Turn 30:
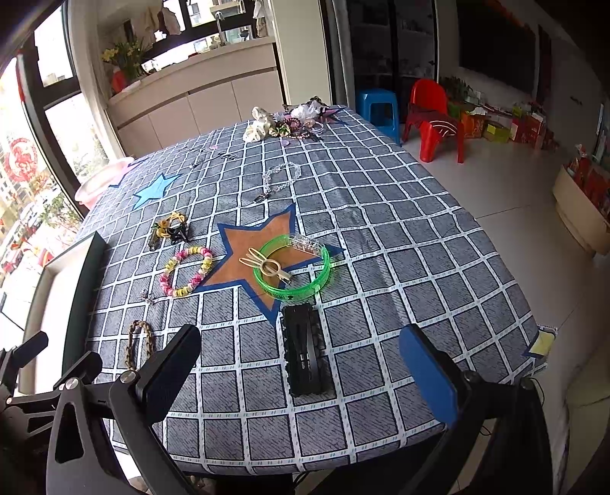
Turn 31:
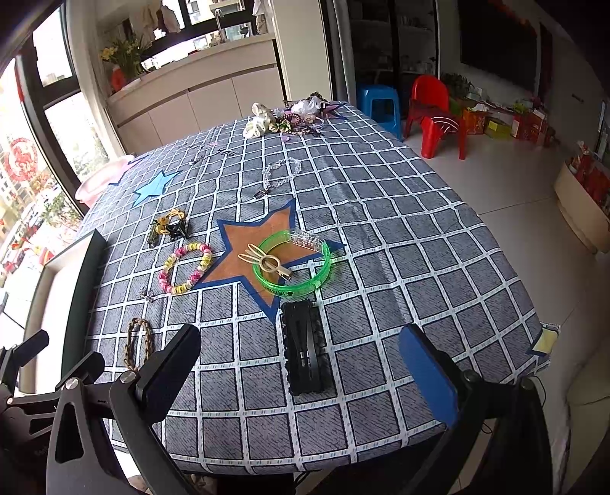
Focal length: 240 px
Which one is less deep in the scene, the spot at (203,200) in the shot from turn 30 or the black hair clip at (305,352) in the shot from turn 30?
the black hair clip at (305,352) in the shot from turn 30

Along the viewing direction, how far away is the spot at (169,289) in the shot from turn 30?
23.1 cm

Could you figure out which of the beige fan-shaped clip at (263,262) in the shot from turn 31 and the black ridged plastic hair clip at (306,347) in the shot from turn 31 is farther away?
the beige fan-shaped clip

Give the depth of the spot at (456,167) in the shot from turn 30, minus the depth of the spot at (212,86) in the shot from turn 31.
21.7 cm

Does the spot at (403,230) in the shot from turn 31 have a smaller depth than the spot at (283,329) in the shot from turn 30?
no

